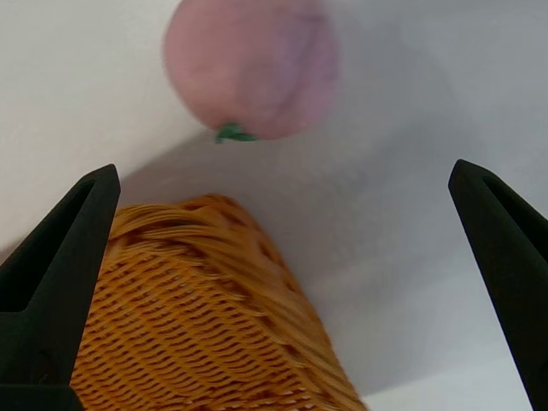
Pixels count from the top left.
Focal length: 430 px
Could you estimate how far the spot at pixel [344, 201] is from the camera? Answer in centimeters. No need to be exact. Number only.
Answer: 25
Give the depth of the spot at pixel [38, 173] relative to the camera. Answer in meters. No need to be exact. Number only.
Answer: 0.26
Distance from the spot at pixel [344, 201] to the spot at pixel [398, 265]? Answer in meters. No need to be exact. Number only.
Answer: 0.06
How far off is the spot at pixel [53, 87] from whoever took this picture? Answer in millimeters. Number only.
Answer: 233
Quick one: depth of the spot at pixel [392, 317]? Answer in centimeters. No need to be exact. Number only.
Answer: 29
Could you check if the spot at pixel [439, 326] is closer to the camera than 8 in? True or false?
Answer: false
